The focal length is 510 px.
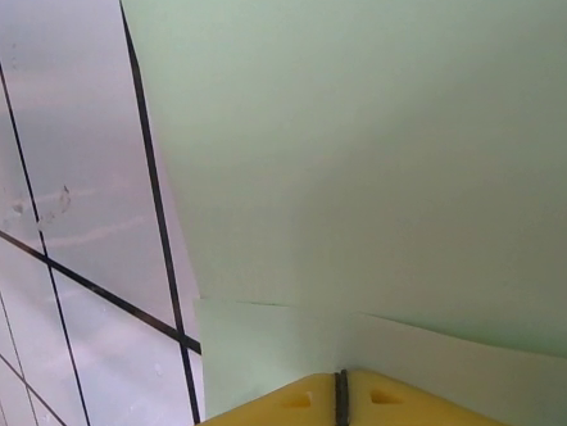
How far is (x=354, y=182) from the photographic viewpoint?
7.9 cm

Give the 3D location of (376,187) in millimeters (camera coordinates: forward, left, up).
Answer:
(76, -14, 4)

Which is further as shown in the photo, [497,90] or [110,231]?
[110,231]

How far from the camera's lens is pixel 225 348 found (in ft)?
0.396

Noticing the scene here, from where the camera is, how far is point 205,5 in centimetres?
9.5

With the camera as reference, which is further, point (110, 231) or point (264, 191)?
point (110, 231)

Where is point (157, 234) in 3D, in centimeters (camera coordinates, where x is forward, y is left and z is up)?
(13.4, 3.2, -0.5)

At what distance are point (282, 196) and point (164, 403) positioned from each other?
3.99 inches

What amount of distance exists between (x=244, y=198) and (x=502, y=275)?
0.174 feet

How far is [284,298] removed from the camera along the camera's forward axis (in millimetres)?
101

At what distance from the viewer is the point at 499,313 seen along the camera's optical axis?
66 millimetres

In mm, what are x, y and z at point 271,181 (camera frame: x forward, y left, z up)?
(94, 2, 6)

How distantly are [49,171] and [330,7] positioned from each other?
14.0cm

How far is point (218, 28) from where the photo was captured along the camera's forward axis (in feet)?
0.307

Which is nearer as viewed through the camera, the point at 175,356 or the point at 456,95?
the point at 456,95

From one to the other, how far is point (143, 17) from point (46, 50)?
0.198 ft

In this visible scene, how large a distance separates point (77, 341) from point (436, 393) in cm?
17.5

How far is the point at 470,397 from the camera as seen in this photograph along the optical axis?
73 mm

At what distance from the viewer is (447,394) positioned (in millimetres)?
76

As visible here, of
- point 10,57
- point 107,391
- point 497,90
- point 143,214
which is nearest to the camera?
point 497,90

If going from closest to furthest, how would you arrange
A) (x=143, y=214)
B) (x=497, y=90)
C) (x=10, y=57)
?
(x=497, y=90) < (x=143, y=214) < (x=10, y=57)

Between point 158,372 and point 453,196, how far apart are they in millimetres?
123

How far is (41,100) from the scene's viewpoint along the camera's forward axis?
0.170 m
